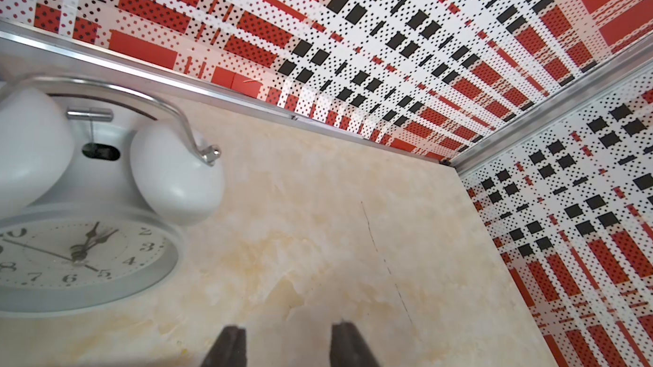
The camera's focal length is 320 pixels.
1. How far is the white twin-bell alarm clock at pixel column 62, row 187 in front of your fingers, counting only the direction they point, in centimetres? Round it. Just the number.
4
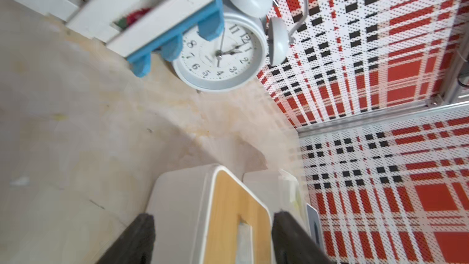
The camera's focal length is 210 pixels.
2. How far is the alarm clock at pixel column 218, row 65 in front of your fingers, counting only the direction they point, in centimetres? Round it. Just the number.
17
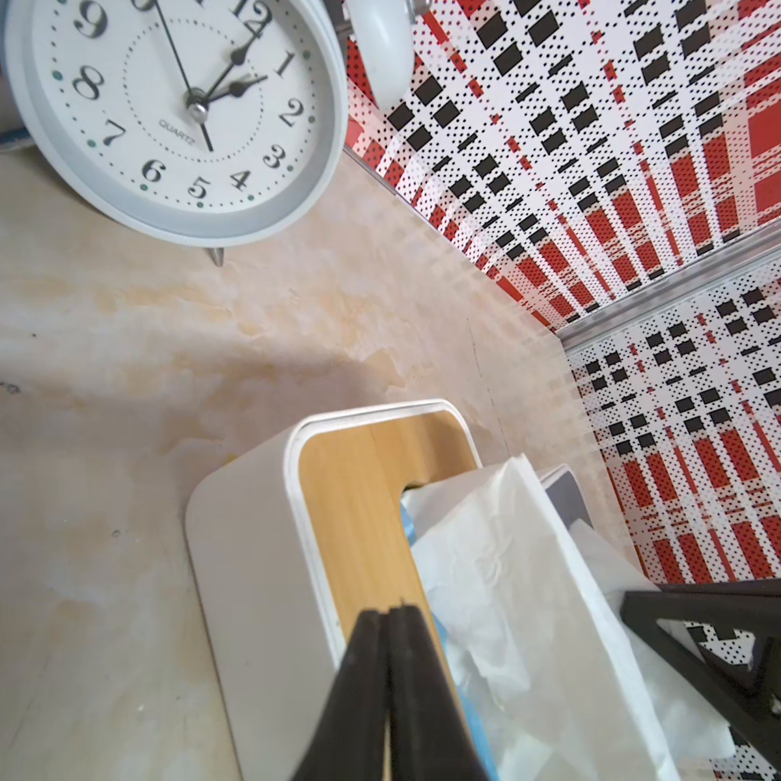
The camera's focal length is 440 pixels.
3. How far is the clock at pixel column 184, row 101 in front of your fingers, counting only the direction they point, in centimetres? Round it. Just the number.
11
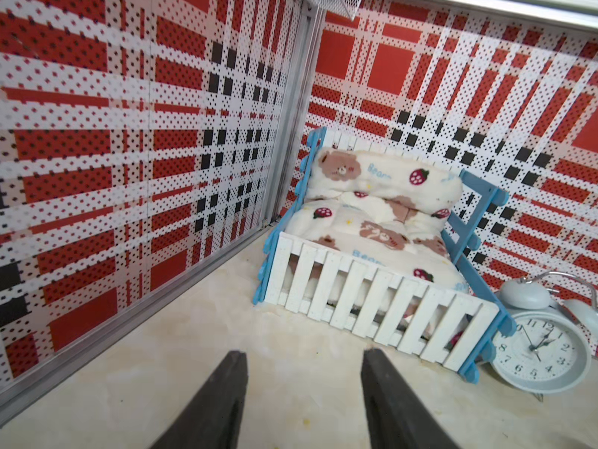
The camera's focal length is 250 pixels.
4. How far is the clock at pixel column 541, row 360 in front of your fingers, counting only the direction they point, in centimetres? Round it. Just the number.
15
